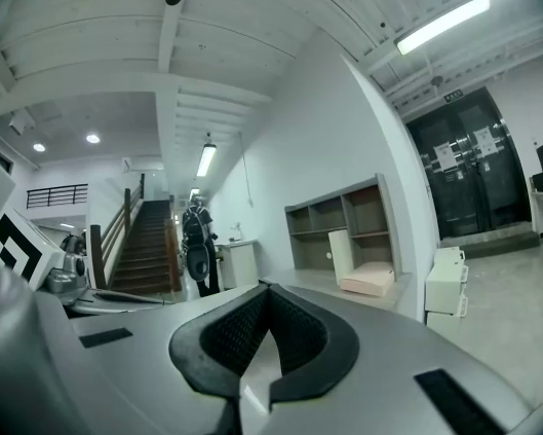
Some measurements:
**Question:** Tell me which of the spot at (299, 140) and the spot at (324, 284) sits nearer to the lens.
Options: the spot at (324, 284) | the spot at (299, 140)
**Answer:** the spot at (324, 284)

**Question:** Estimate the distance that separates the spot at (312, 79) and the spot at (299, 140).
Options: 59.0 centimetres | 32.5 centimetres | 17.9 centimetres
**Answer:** 59.0 centimetres

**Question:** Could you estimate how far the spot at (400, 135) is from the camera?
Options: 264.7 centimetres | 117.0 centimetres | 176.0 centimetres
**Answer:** 117.0 centimetres

